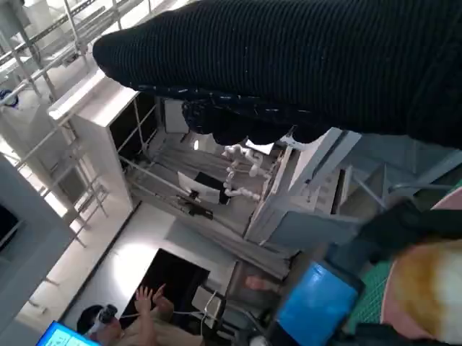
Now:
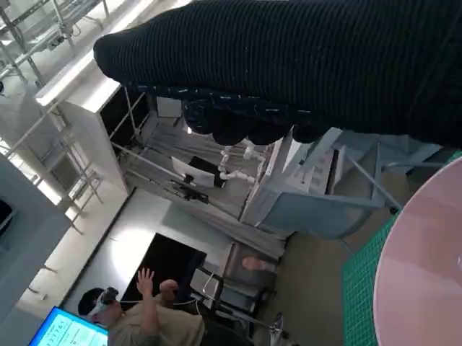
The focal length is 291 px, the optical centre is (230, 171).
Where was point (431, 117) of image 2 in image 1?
on the gripper
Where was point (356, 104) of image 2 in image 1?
on the gripper
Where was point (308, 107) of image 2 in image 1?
on the gripper
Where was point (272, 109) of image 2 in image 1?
on the gripper
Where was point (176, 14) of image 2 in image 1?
on the gripper
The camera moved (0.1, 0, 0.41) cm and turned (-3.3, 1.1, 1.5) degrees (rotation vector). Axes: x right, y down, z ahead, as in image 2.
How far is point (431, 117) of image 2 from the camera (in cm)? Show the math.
In image 1: it moves with the camera, so can't triangulate
Depth ≈ 6.1 cm
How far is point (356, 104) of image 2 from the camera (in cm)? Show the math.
In image 1: it moves with the camera, so can't triangulate
Depth ≈ 6.8 cm
